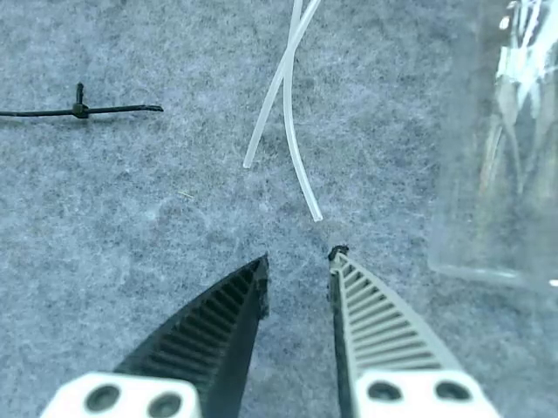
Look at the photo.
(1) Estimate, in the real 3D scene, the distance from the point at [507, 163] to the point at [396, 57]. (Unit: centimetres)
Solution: It comes to 5.2 centimetres.
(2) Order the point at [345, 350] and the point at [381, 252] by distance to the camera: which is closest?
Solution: The point at [345, 350] sits closer.
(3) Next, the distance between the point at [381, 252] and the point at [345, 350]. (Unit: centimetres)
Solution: Straight line: 5.1 centimetres.
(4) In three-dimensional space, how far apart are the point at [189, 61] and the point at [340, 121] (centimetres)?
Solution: 6.2 centimetres or so.
